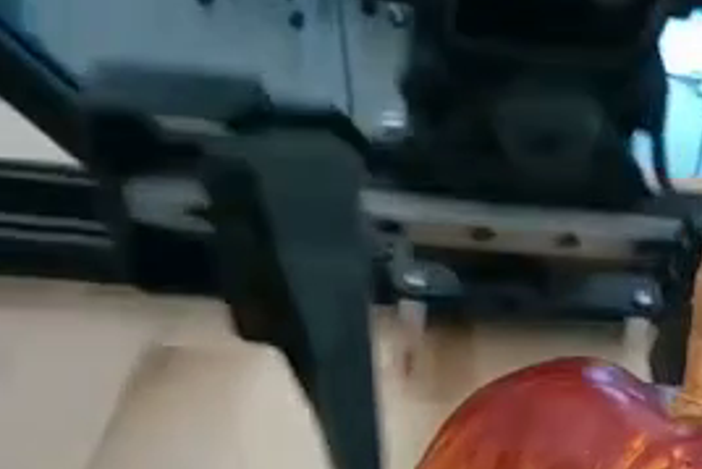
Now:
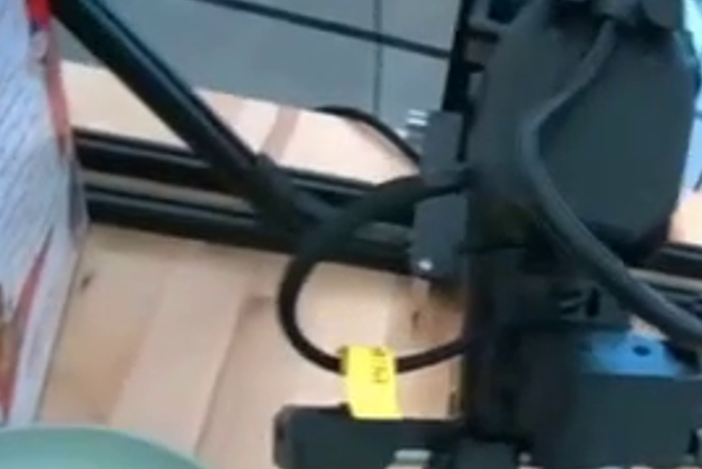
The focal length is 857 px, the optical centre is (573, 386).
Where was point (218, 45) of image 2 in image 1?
hidden
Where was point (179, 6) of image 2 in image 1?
hidden
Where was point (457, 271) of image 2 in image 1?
[464, 285]
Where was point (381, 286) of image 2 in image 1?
hidden
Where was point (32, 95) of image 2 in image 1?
out of view
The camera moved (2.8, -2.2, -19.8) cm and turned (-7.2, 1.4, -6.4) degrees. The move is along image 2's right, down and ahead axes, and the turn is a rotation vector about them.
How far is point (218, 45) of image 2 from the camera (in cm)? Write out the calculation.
Same point in image 1: hidden, so can't triangulate
Estimated depth ≈ 229.2 cm
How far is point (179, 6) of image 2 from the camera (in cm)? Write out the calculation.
Same point in image 1: hidden, so can't triangulate
Estimated depth ≈ 238.6 cm
